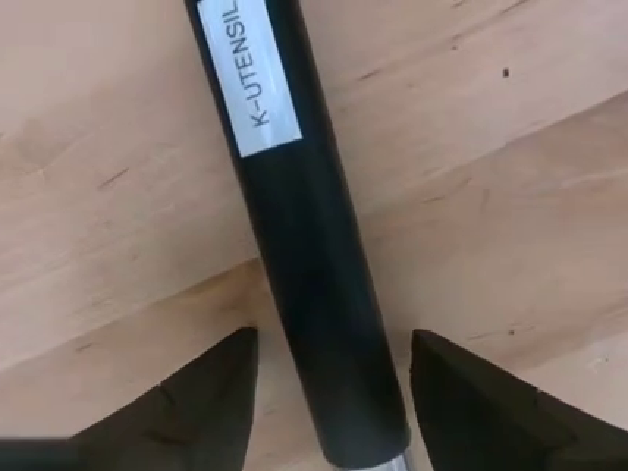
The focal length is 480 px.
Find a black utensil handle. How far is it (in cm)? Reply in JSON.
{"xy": [250, 31], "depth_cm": 8.0}
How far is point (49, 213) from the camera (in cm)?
10.2
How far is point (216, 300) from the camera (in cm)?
10.7
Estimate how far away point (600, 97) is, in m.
0.099
